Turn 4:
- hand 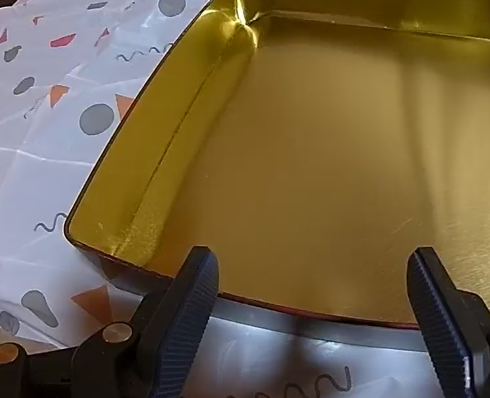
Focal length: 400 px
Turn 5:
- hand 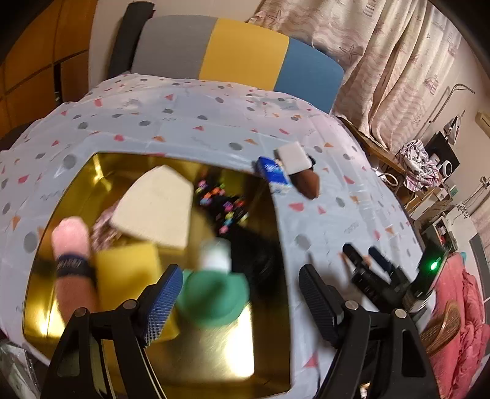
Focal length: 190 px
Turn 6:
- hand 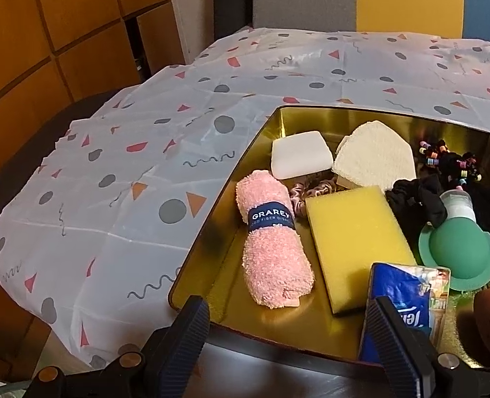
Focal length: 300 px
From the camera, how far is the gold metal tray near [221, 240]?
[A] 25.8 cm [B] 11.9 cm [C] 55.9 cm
[A] 25.8 cm
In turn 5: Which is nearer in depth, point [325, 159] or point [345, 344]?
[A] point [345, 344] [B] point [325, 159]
[A] point [345, 344]
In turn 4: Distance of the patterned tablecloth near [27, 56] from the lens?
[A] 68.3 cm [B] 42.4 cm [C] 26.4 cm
[B] 42.4 cm
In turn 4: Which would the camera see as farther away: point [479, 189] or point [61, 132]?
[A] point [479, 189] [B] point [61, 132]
[B] point [61, 132]
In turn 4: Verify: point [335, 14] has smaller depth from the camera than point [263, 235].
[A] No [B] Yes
[A] No
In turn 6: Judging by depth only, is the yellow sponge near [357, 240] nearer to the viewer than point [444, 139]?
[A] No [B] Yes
[B] Yes
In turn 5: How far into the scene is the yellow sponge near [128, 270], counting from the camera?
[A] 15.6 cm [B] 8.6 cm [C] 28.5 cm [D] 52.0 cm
[A] 15.6 cm
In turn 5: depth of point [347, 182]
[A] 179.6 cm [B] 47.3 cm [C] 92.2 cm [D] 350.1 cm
[B] 47.3 cm
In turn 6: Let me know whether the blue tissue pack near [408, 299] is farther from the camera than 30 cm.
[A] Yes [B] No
[B] No
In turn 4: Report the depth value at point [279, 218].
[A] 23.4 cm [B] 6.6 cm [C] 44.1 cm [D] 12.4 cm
[A] 23.4 cm
